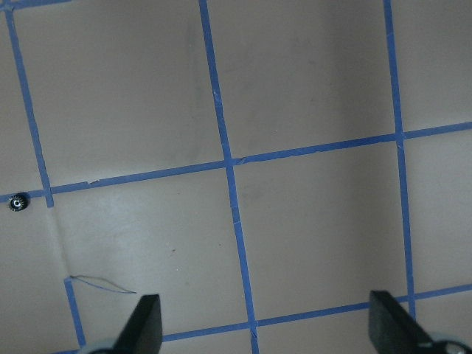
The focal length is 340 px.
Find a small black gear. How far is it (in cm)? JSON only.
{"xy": [17, 202], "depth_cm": 45.2}
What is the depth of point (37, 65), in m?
0.43
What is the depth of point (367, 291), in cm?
50.3
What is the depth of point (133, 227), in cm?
47.0
